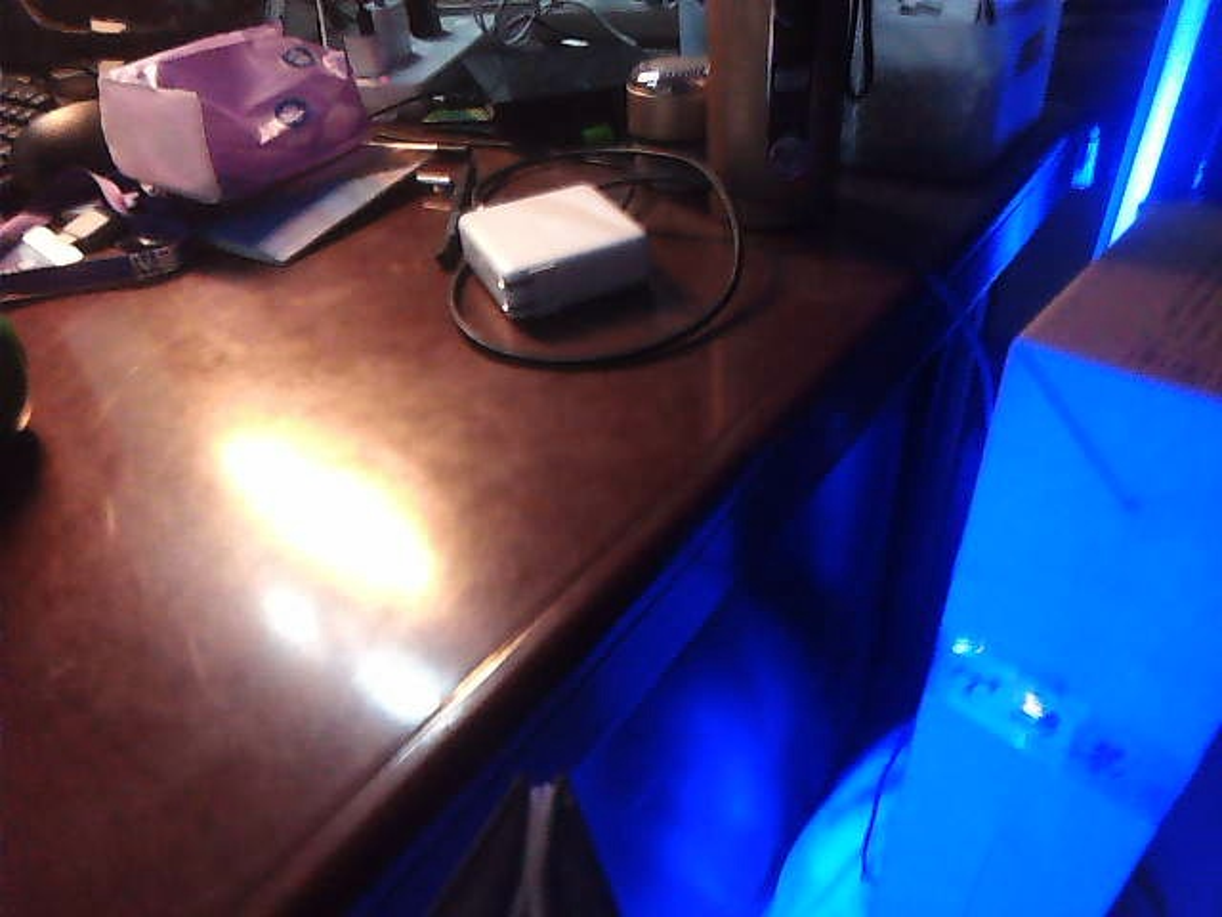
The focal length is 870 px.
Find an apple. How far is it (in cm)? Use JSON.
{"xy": [10, 381], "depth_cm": 34.8}
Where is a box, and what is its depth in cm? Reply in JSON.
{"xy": [1127, 575], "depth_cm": 33.7}
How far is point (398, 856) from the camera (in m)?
0.22
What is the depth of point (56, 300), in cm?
48.5
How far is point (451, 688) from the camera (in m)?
0.25
